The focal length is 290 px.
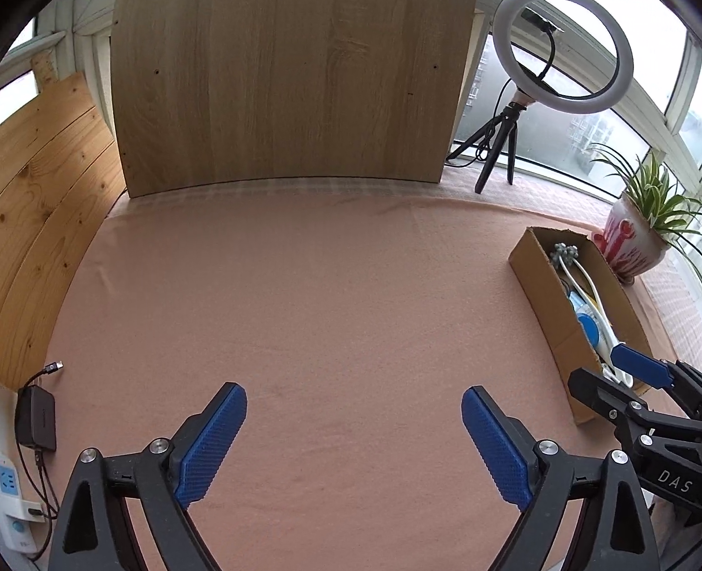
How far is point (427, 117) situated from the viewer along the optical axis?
394mm

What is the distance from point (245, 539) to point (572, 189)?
1.049 m

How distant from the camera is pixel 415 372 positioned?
0.253 m

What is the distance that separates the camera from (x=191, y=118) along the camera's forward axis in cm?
32.4

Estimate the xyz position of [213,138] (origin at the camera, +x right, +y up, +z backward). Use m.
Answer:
(-0.205, 0.224, -0.355)

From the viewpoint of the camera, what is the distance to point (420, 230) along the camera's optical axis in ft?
1.248

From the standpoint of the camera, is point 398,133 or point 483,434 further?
point 398,133

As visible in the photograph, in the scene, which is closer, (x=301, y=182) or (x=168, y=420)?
(x=168, y=420)

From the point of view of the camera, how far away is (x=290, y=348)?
255mm

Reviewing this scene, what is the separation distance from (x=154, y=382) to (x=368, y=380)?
203 mm

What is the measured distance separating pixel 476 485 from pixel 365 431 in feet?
0.379

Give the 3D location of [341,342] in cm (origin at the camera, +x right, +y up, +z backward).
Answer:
(-0.9, -5.3, -26.5)

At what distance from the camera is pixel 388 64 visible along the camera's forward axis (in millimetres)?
328

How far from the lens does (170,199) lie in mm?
374

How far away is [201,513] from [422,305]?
29.5 centimetres

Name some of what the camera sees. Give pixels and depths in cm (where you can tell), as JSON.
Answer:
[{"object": "wood panel", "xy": [41, 210]}, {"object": "bare cloth", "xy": [306, 313], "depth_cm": 28.0}, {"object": "box", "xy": [540, 289], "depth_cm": 31.7}, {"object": "power strip", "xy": [8, 504]}]

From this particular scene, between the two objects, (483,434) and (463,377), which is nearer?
(483,434)

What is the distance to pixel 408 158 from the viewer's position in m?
0.441
